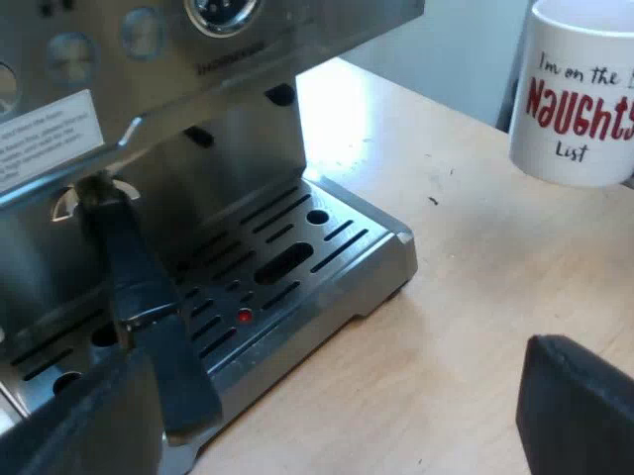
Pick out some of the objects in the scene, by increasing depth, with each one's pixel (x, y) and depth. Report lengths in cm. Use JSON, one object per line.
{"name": "black portafilter", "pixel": [147, 316], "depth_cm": 22.7}
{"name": "white mug", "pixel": [573, 122], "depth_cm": 35.0}
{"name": "stainless steel espresso machine", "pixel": [170, 250], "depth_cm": 45.2}

